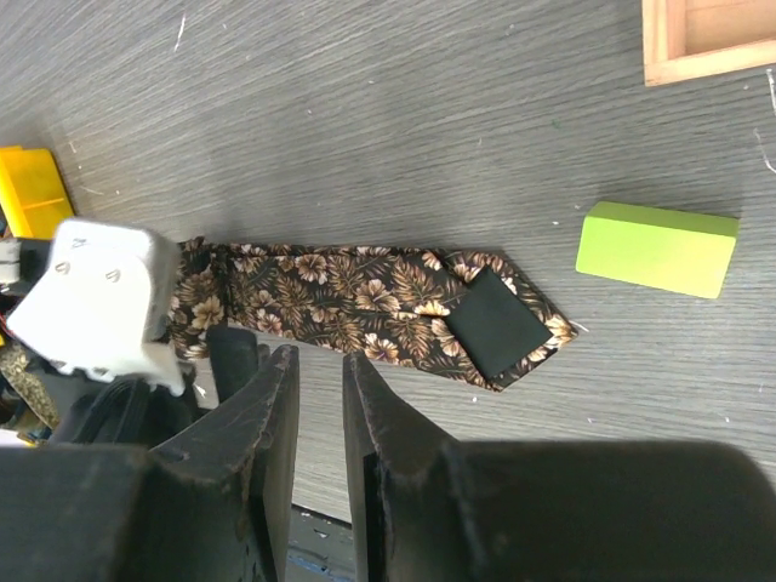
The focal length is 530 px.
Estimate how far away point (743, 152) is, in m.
0.19
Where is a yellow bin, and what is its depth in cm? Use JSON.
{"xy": [34, 203], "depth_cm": 46.2}
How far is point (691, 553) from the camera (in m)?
0.03
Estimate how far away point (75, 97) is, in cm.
43.2
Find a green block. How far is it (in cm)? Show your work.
Position in the image: (651, 247)
Endpoints: (649, 285), (664, 210)
Size in the image = sqrt((664 - 649)^2 + (285 - 210)^2) = 76 px
Physical size ≈ 3.0 cm
Depth = focal length * physical size / size in the image = 530 * 3.0 / 76 = 20.9 cm
